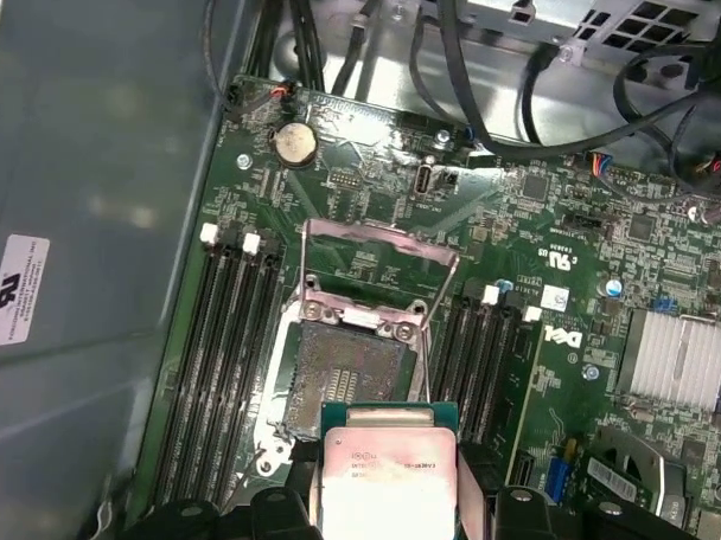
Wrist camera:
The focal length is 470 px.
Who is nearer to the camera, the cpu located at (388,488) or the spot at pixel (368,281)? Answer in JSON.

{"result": "cpu located at (388,488)"}

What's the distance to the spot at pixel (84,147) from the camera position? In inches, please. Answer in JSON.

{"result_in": 5.5}

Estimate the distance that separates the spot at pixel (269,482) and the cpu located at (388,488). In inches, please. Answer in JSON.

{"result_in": 4.3}

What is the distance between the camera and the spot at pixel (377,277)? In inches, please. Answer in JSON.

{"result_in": 9.4}

